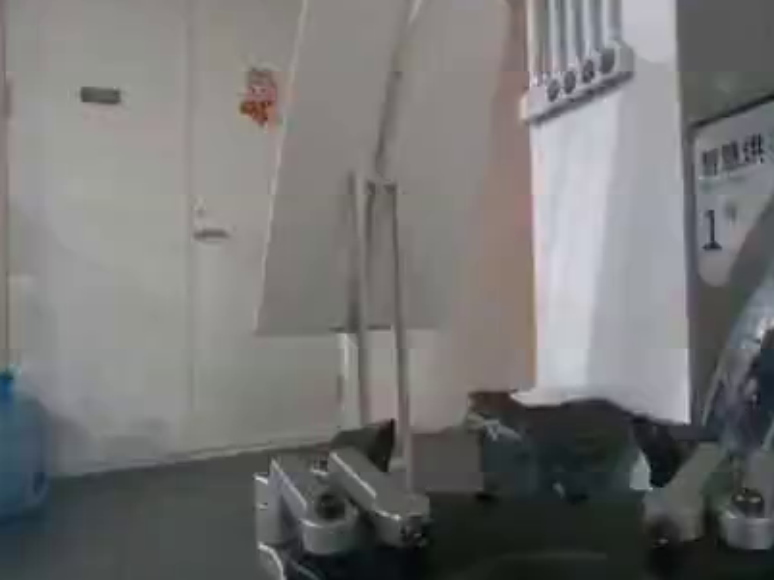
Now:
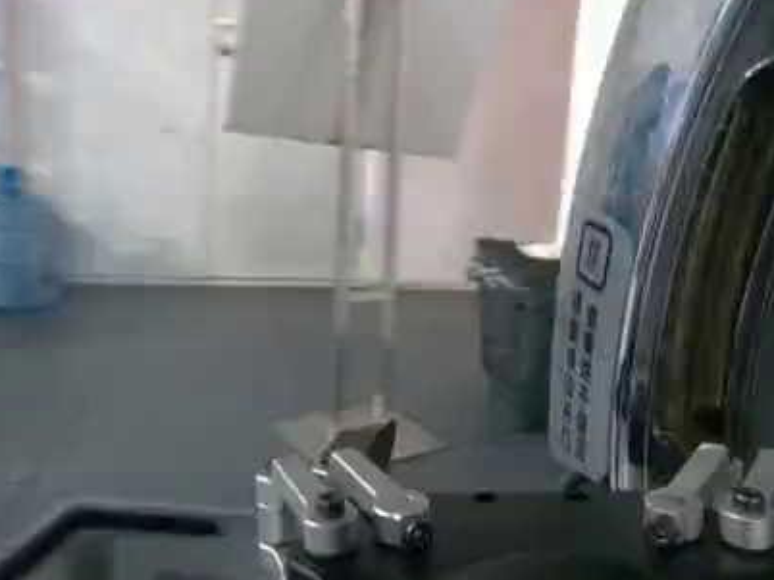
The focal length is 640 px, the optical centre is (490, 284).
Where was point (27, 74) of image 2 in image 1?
[11, 278]
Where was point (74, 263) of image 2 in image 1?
[60, 458]
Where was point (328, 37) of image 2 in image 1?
[339, 246]
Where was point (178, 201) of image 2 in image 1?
[161, 381]
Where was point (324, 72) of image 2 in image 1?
[337, 274]
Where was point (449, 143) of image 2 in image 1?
[441, 313]
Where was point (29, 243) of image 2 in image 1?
[21, 447]
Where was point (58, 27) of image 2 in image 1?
[43, 233]
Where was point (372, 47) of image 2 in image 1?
[375, 247]
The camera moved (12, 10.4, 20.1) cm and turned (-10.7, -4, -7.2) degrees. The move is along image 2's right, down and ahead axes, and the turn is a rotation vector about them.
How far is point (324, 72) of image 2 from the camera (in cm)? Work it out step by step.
Match in image 1: (337, 274)
Lens distortion: small
Corrected for the turn = (337, 274) rotated by (10.7, 4, 7.2) degrees = (391, 137)
Shift in x = 391 − 324 = 67 px
Pixels from centre = 391 − 490 = -99 px
Depth = (focal length × move right − pixels from centre × move ahead) ÷ shift = (640 × 12 − (-99) × 20.1) ÷ 67 = (7680 − (-1989.9)) ÷ 67 = 9669.9 ÷ 67 = 144.3 cm
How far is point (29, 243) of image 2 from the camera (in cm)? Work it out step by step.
Match in image 1: (21, 447)
Lens distortion: small
Corrected for the turn = (21, 447) rotated by (10.7, 4, 7.2) degrees = (87, 267)
Shift in x = 87 − 29 = 58 px
Pixels from centre = 87 − 490 = -403 px
Depth = (focal length × move right − pixels from centre × move ahead) ÷ shift = (640 × 12 − (-403) × 20.1) ÷ 58 = (7680 − (-8100.3)) ÷ 58 = 15780.3 ÷ 58 = 272.1 cm
